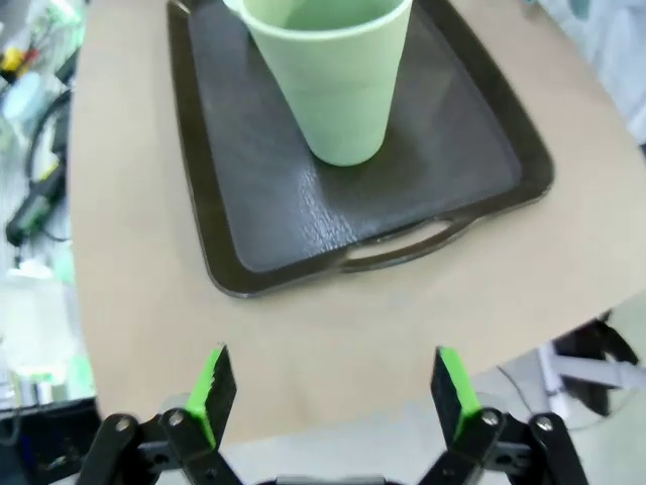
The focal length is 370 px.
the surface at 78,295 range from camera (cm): 31
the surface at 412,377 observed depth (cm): 26
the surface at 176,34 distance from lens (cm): 33
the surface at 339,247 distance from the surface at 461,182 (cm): 11
